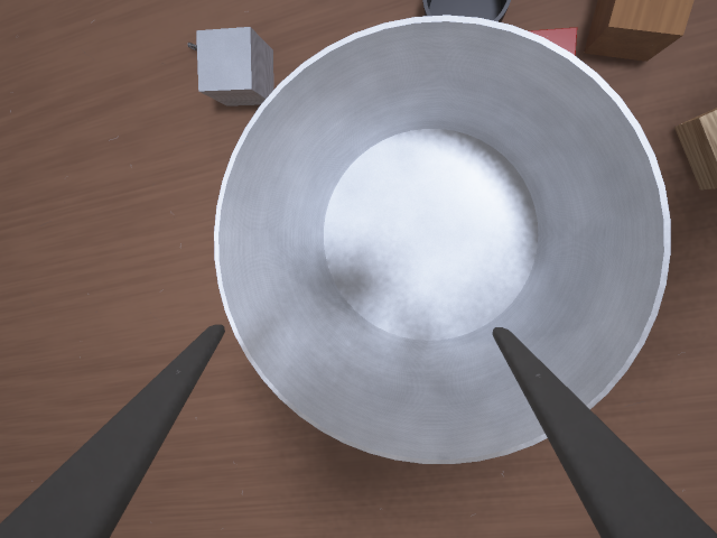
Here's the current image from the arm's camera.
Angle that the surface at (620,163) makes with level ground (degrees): 88
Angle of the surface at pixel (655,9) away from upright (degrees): 90
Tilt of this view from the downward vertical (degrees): 13
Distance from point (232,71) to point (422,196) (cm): 16.0
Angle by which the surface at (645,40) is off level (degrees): 90
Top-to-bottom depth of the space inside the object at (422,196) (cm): 13.2
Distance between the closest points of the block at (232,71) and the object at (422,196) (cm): 6.9
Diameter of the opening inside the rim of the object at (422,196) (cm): 18.9
